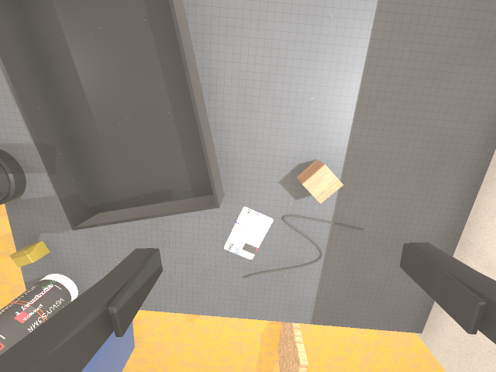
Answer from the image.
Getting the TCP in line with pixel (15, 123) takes 14.3 inches to the left and 2.3 inches up.
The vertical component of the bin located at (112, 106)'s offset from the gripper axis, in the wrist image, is 3.2 inches up.
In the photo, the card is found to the left of the gripper.
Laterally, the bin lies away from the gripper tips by 8.3 inches to the left.
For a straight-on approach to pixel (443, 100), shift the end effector 9.9 inches to the right and 3.5 inches up.
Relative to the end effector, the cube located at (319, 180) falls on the right.
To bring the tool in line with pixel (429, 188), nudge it right.
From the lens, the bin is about 12.2 inches away.
